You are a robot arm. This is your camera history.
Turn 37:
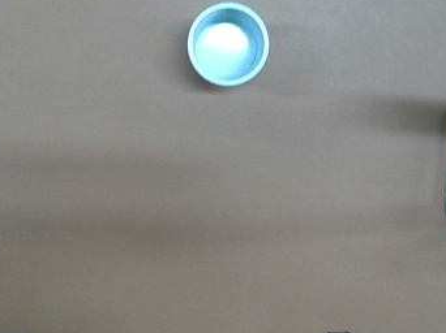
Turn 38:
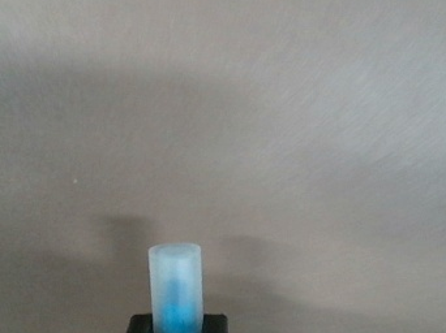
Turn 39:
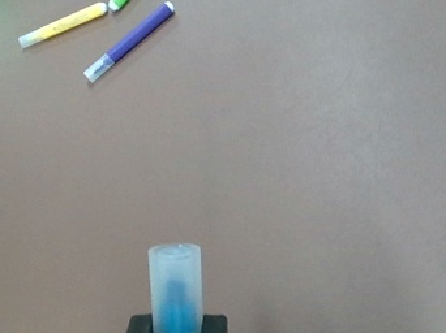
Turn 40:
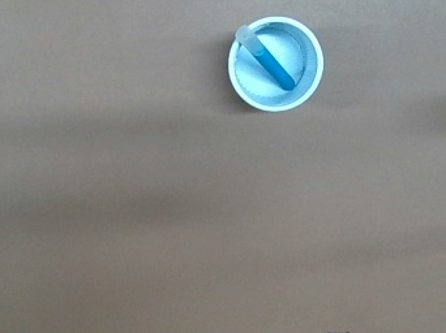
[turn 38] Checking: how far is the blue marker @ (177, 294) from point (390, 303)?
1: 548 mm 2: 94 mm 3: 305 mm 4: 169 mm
2
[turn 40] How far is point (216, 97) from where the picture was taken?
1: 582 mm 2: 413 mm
1
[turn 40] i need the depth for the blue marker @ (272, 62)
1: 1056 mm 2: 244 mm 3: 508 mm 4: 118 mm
3
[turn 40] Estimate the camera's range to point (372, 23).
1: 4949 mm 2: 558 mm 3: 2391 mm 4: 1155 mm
2
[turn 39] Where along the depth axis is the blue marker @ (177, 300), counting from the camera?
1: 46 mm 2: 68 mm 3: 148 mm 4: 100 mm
3
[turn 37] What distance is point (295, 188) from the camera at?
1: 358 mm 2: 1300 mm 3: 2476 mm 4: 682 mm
4
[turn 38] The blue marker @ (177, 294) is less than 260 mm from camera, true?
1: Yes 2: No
1
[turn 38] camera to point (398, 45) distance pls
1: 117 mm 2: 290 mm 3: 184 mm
3
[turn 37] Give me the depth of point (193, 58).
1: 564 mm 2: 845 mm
1
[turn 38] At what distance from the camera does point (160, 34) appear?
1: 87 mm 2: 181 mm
2
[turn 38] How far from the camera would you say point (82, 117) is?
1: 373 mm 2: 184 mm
2
